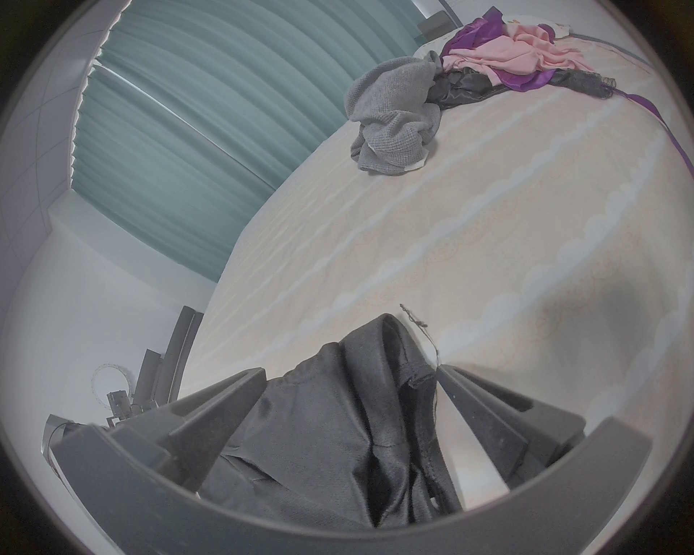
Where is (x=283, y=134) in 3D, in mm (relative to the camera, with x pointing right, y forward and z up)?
(-453, 1094, 1014)

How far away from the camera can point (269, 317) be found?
270mm

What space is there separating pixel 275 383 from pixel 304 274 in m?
0.144

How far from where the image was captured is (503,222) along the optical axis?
0.106m

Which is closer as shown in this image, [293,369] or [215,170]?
[293,369]

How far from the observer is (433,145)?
0.202m

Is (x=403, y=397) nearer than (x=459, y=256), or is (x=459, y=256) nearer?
(x=403, y=397)

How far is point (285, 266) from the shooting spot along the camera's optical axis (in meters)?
0.317

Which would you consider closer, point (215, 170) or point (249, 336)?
point (249, 336)

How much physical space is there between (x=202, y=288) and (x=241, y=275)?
222.1 cm

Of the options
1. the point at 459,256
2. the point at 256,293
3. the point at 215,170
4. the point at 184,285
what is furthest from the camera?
the point at 184,285

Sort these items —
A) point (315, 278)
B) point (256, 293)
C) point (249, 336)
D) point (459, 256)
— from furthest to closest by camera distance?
point (256, 293) > point (249, 336) > point (315, 278) > point (459, 256)

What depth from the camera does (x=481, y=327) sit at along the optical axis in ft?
0.299

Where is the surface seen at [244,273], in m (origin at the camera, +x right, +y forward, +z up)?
(-0.312, 0.531, 0.013)

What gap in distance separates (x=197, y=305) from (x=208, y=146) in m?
1.826

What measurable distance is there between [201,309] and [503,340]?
275.2 cm

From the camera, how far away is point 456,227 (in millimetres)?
132

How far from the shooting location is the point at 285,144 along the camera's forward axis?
3.758 feet

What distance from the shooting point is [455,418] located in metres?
0.076

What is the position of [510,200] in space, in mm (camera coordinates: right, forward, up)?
(123, 106, 58)

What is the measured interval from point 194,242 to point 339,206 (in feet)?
7.506

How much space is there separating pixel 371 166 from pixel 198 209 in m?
1.985

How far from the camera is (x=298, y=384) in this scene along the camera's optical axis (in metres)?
0.153
